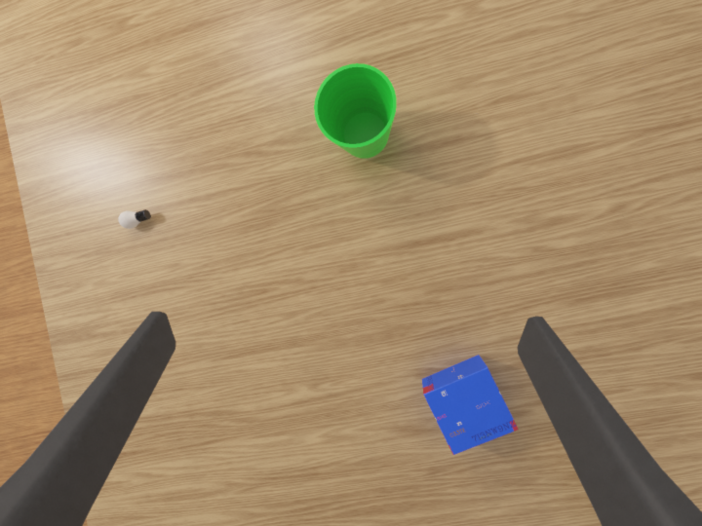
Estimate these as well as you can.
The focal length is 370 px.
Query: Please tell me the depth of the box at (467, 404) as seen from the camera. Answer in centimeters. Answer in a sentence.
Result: In this image, the depth of the box at (467, 404) is roughly 34.5 centimetres.
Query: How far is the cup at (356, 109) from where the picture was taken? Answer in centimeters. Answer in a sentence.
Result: Measured from the camera, the cup at (356, 109) is 38.8 centimetres away.
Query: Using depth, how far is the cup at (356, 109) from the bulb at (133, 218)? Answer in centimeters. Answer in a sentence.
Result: In the real scene, the cup at (356, 109) and the bulb at (133, 218) are separated by 28.3 centimetres, point to point.
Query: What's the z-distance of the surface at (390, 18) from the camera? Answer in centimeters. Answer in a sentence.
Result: Along the camera's viewing axis, the surface at (390, 18) is 39.4 centimetres out.
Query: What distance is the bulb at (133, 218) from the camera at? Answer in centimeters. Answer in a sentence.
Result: The range from the camera to the bulb at (133, 218) is 42.7 centimetres.
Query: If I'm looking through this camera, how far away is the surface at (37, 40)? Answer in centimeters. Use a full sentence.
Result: The distance from the camera to the surface at (37, 40) comes out to 46.2 centimetres.
